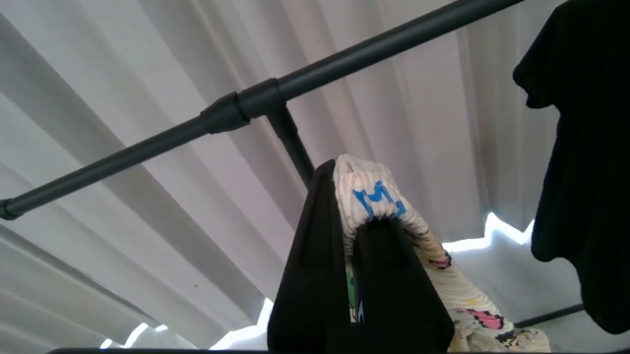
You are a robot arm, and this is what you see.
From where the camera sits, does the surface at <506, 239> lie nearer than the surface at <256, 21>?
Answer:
no
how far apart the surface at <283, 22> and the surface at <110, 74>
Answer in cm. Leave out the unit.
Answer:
43.2
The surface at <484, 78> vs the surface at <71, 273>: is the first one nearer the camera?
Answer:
yes
